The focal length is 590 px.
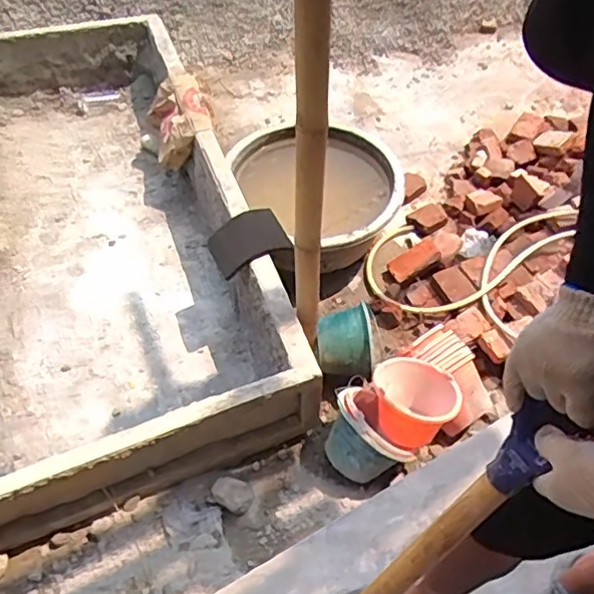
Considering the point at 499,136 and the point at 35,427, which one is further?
the point at 499,136

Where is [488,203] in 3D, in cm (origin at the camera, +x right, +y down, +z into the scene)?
(76.3, -37.5, 235.7)

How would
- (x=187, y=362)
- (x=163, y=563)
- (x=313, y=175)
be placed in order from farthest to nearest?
1. (x=187, y=362)
2. (x=163, y=563)
3. (x=313, y=175)

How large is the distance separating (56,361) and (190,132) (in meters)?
1.008

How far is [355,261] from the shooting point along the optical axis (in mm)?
2312

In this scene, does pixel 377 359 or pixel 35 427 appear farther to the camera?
pixel 377 359

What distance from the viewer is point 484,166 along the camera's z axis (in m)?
2.499

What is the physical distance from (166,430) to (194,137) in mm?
1285

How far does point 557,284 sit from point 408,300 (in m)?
0.505

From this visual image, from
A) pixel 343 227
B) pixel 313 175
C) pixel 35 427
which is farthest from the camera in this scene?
pixel 343 227

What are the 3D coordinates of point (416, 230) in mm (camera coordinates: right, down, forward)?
(478, -266, 2353)

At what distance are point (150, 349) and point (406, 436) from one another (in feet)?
2.988

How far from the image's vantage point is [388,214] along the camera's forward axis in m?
2.146

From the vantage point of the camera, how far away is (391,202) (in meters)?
2.180

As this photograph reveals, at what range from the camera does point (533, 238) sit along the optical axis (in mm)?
2146

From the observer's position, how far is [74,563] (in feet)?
5.231

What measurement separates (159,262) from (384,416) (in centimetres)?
109.3

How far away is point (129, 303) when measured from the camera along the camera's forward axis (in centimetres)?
211.8

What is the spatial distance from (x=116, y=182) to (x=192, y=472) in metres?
1.381

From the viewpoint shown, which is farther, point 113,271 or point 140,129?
point 140,129

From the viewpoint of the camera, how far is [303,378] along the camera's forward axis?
157.8cm

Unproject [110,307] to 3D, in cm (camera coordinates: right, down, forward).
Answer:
(-66.4, 3.8, 210.4)

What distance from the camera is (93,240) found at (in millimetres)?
2298
